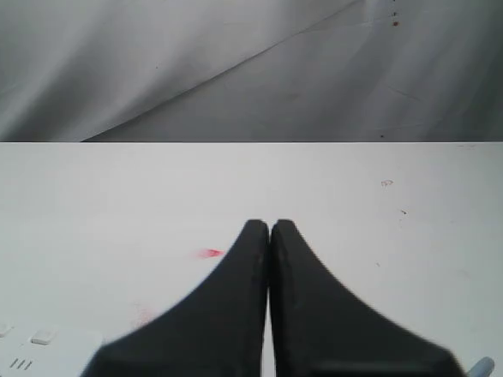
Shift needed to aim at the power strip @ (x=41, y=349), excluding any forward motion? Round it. Needs 16cm left and 16cm down to point at the power strip @ (x=41, y=349).
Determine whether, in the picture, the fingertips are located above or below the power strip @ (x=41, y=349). The fingertips appear above the power strip @ (x=41, y=349) in the picture.
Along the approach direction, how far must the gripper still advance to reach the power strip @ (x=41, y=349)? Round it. About 14cm along the axis.
